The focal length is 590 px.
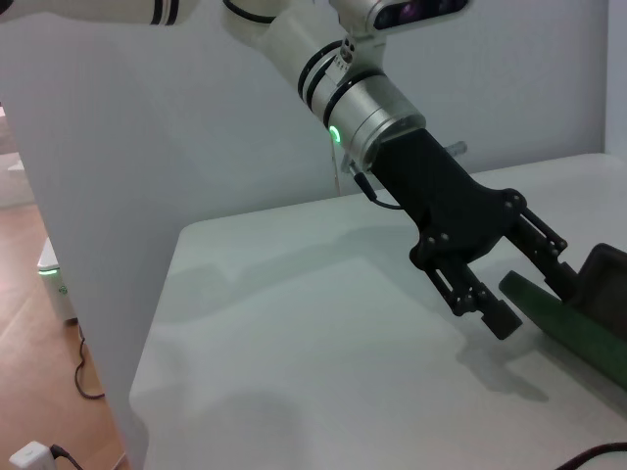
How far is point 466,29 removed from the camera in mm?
737

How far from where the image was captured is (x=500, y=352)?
443 mm

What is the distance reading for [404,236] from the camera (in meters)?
0.651

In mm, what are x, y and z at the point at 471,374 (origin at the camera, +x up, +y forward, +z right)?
(-98, 424, 108)

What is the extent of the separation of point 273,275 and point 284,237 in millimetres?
93

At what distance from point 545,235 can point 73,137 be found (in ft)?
1.774

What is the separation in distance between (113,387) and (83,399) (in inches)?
36.59

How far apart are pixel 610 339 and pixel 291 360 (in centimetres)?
22.5

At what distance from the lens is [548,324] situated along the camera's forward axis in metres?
0.439

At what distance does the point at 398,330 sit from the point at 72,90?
18.30 inches

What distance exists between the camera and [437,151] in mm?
413

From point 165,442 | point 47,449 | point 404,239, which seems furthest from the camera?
point 47,449

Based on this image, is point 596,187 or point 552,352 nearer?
point 552,352

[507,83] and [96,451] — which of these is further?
[96,451]

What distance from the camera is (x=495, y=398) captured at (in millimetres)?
400

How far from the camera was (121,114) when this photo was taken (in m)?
0.700

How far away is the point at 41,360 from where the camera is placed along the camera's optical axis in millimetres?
1868

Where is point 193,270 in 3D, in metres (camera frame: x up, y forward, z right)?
(-0.036, 0.627, -0.134)

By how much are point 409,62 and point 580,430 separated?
0.505 m

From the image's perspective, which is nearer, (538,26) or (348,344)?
(348,344)

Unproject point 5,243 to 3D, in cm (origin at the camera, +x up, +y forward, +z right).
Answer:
(-3.1, 278.5, -146.2)

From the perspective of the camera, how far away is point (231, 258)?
2.116 feet

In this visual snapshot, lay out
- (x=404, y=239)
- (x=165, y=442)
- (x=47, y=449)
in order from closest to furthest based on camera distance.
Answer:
(x=165, y=442) → (x=404, y=239) → (x=47, y=449)
